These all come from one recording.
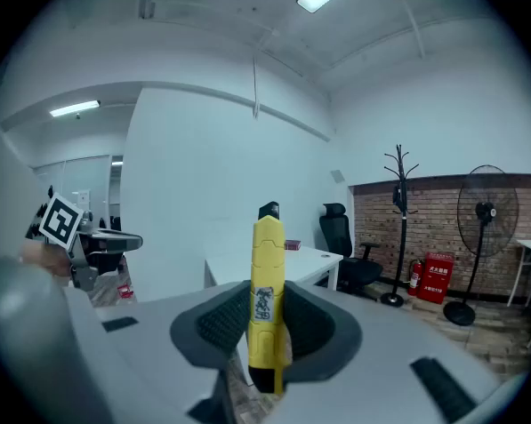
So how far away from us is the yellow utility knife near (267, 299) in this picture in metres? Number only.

0.095

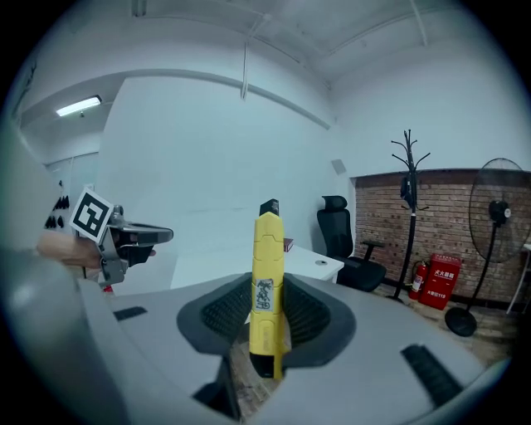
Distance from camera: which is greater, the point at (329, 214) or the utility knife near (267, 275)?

point at (329, 214)

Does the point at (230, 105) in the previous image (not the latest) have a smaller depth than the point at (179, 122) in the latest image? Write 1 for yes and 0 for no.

0

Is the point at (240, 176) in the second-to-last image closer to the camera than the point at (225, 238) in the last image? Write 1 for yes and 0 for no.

0

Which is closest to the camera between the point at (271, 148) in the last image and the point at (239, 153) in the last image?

point at (239, 153) in the last image

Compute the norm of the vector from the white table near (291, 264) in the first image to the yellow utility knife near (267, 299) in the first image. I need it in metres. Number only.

0.777

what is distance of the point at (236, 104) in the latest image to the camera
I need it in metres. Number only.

0.867

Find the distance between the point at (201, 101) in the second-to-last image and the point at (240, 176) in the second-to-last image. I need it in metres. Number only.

0.776

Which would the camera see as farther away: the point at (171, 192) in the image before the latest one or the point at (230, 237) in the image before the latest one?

point at (230, 237) in the image before the latest one

